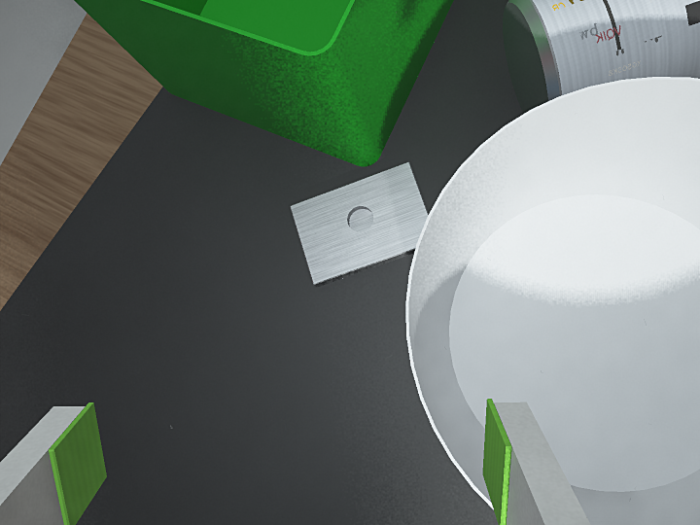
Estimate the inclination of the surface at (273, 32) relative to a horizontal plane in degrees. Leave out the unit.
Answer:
0
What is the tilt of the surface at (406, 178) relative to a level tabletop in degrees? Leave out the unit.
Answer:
0
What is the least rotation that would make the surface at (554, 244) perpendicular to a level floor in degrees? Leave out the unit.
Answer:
90
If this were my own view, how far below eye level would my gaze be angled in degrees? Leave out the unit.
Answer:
74
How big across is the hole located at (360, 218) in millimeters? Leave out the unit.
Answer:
15
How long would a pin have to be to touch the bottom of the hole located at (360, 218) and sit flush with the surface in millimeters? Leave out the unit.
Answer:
6
